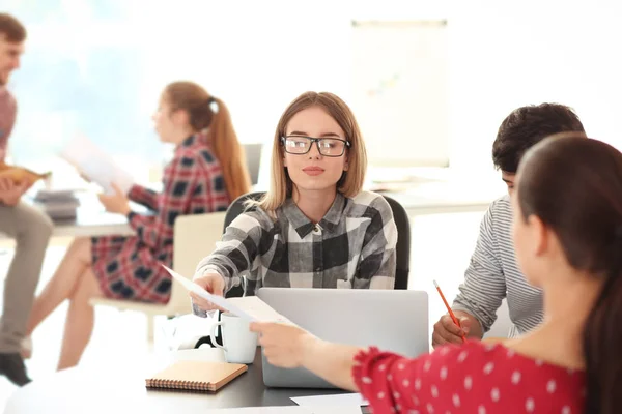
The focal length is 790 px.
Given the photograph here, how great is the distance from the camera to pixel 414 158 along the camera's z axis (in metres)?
5.38

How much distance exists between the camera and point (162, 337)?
13.1 ft

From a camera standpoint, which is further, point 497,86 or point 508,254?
point 497,86

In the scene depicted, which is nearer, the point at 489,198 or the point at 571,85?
the point at 489,198

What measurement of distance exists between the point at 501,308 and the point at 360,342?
0.74 metres

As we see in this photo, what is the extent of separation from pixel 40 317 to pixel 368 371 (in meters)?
3.13

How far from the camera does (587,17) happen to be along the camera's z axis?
191 inches

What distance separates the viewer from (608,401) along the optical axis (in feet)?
2.64

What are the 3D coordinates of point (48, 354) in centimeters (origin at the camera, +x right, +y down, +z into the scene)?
(-126, 71, 377)

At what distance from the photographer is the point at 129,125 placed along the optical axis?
4.54 metres

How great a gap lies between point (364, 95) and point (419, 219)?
1046 mm

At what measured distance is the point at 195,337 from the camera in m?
1.60

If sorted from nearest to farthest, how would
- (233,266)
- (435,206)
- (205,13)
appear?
(233,266)
(435,206)
(205,13)

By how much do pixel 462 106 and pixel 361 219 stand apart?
153 inches

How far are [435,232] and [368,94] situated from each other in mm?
1169

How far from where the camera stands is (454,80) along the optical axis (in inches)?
217

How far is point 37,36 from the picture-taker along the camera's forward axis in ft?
13.3

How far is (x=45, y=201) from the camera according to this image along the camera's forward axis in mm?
3631

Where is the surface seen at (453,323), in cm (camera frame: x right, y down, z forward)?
(27, 22, 147)

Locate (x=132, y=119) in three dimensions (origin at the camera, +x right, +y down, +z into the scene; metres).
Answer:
(-1.03, -0.51, 4.55)

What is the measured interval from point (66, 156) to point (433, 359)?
3183 millimetres

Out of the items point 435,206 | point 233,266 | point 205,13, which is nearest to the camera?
point 233,266

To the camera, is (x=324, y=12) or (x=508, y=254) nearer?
(x=508, y=254)
